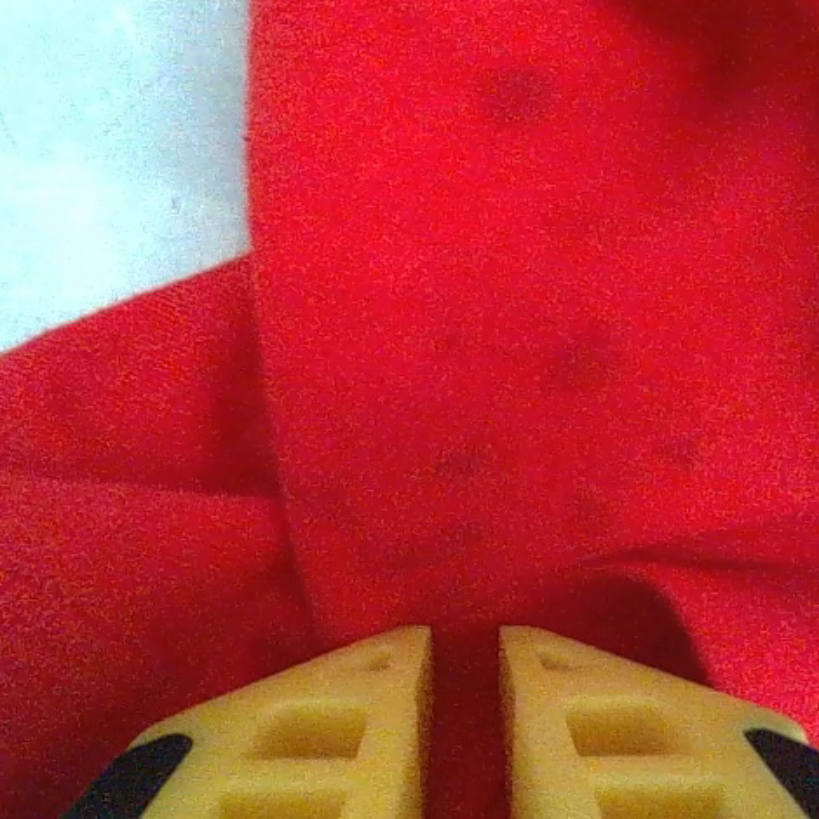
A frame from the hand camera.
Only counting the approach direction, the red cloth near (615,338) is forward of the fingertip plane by 1 in.
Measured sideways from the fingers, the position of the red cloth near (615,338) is 1 in to the right.
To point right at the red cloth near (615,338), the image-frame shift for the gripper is up.
